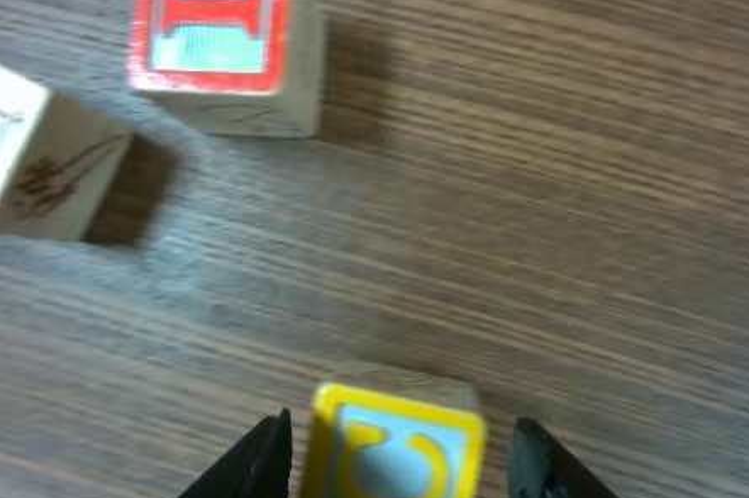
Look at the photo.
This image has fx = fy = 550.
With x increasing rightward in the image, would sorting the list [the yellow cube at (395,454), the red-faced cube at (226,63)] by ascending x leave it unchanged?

no

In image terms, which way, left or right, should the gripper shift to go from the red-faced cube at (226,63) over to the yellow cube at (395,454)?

right

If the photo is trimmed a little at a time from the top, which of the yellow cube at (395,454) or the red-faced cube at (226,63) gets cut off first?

the red-faced cube

